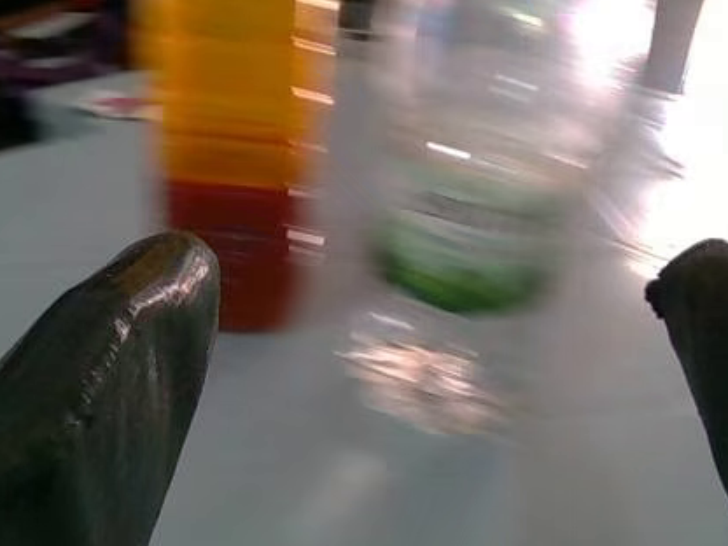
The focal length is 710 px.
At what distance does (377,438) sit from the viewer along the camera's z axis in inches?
9.17

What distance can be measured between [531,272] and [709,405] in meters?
0.10

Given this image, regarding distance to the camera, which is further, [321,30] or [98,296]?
[321,30]

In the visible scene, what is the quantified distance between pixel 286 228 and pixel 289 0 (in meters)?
0.07

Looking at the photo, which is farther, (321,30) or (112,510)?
(321,30)

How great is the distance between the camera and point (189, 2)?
207 mm

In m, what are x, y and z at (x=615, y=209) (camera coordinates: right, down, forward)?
(0.151, -0.039, 0.421)

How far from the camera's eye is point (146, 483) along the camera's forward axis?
3.07 inches

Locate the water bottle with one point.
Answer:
[499,97]

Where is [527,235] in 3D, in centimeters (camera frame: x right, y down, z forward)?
(4.4, -1.0, 18.9)

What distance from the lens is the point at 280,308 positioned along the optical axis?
10.18 inches

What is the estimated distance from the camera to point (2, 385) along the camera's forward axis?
6.4 cm

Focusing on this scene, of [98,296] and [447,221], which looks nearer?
[98,296]

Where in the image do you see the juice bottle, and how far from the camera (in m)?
[237,63], 0.215 m

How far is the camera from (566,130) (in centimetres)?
17.8

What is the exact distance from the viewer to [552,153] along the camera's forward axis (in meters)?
0.18

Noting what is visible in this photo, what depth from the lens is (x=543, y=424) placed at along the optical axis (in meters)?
0.24

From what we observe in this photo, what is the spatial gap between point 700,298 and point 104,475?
2.88 inches
